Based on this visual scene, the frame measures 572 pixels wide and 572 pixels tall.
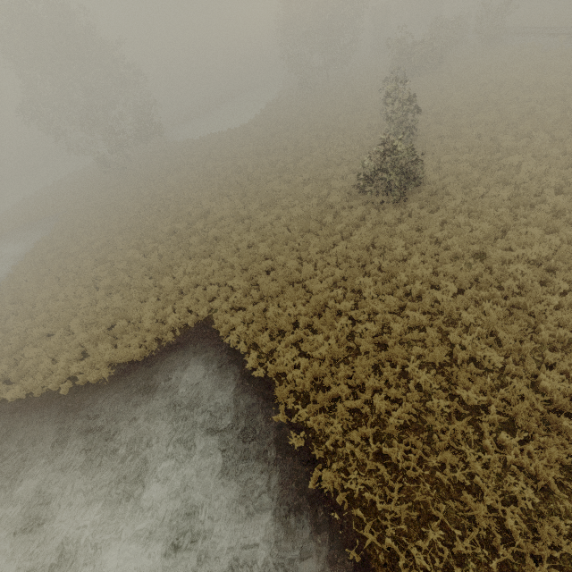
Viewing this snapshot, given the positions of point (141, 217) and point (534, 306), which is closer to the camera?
point (534, 306)

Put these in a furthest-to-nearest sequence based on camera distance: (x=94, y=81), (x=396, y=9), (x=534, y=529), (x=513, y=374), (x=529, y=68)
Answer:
(x=396, y=9) > (x=94, y=81) > (x=529, y=68) > (x=513, y=374) > (x=534, y=529)

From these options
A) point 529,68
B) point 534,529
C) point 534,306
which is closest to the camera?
point 534,529

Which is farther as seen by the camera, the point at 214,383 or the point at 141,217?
the point at 141,217

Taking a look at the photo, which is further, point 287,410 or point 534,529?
point 287,410

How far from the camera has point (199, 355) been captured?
11109 millimetres

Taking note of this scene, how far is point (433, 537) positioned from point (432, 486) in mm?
907

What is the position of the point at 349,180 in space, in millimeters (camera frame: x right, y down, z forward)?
(3835, -6391, 17406)

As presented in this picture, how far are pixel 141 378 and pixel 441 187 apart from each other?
16.1m

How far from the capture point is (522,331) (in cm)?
751

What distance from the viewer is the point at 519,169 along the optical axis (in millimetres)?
13477

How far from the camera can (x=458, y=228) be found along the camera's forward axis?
1116 centimetres

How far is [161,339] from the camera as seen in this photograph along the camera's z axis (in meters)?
12.2

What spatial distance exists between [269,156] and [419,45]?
20955mm

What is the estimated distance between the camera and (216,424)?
8914 mm

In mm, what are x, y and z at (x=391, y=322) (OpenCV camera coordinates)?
(3345, 1153, 9109)

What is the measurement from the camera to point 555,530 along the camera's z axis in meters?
4.91

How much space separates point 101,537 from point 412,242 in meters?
13.9

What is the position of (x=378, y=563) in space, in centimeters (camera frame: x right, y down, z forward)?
(183, 548, 565)

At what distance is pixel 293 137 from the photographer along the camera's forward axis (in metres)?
27.5

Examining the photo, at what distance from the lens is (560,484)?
5.72 meters
